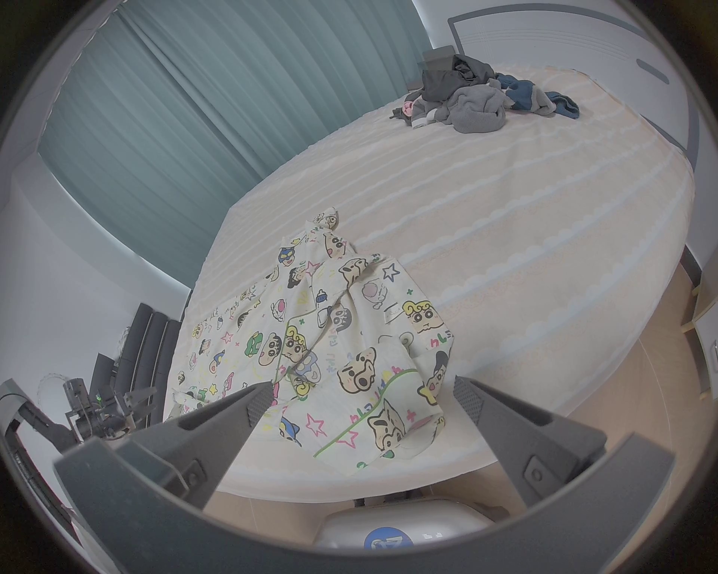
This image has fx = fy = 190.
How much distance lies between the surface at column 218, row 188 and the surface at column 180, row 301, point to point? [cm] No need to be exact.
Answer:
142 centimeters
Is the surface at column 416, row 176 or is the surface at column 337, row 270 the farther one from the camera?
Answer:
the surface at column 416, row 176
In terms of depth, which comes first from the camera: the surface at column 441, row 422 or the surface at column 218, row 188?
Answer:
the surface at column 441, row 422
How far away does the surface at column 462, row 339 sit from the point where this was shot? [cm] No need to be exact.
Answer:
18 centimeters
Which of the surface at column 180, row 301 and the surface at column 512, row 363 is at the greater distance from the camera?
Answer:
the surface at column 180, row 301
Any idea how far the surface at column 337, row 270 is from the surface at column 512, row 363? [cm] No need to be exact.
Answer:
23 centimeters
